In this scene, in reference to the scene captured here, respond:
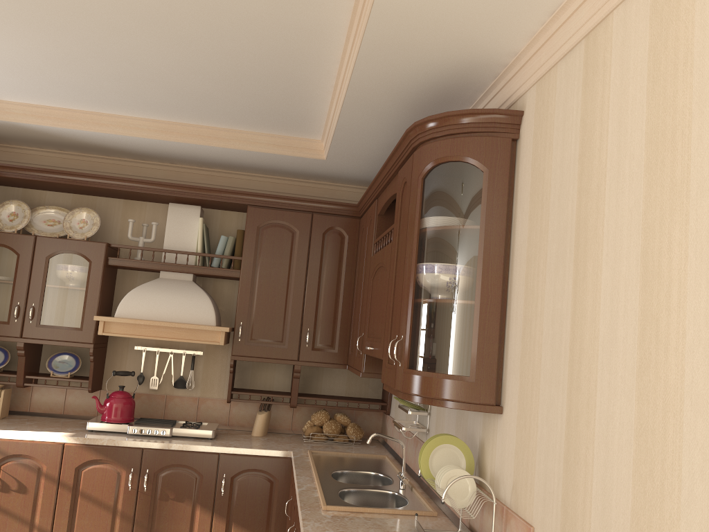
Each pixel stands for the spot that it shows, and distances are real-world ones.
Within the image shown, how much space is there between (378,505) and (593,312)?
5.20 feet

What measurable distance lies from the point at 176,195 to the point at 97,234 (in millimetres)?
651

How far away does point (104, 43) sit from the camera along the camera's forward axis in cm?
253

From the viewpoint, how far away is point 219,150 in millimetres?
3591

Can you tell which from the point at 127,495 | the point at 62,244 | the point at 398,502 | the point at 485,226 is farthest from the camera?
the point at 62,244

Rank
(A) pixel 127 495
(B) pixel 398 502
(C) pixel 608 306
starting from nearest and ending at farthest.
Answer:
(C) pixel 608 306
(B) pixel 398 502
(A) pixel 127 495

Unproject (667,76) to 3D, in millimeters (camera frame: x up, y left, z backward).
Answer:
(400, -661, -1298)

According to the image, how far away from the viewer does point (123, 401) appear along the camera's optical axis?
11.4 feet

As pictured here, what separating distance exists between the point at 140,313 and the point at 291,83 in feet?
5.47

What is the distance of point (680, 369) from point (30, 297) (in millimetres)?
3466

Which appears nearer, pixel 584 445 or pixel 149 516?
pixel 584 445

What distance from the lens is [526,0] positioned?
176 centimetres

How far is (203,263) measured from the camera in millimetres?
3957

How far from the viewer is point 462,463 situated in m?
2.16

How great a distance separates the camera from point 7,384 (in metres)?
3.78

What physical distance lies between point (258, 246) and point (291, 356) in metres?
0.70

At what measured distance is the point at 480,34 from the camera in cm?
198

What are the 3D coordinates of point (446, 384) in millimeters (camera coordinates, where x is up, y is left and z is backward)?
(-394, -308, -2049)

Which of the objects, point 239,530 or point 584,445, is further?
point 239,530

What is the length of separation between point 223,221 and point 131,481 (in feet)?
5.51

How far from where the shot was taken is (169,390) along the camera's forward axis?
12.8 ft

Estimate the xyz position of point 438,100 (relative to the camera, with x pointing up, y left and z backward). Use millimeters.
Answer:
(689, -349, -2550)

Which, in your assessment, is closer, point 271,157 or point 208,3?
point 208,3
